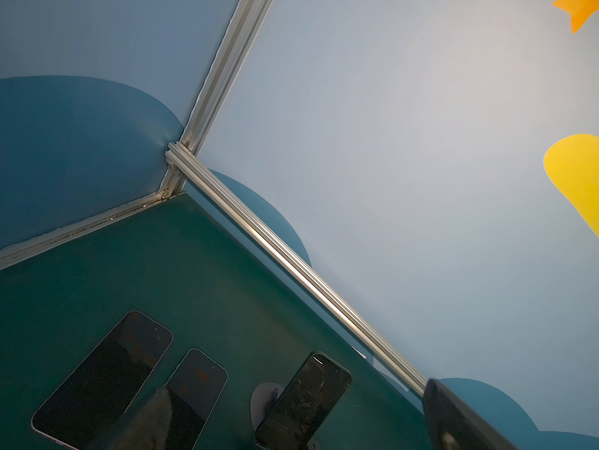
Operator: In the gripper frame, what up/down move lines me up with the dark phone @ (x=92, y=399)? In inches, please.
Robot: 6.9 inches down
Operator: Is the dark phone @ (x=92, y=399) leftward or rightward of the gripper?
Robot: left
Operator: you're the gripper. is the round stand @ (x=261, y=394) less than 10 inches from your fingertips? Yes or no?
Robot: no
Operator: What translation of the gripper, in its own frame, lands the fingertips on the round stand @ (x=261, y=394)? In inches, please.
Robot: 2.0 inches left, 11.6 inches down, 8.1 inches forward
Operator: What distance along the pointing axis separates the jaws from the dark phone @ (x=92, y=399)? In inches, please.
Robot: 4.7 inches
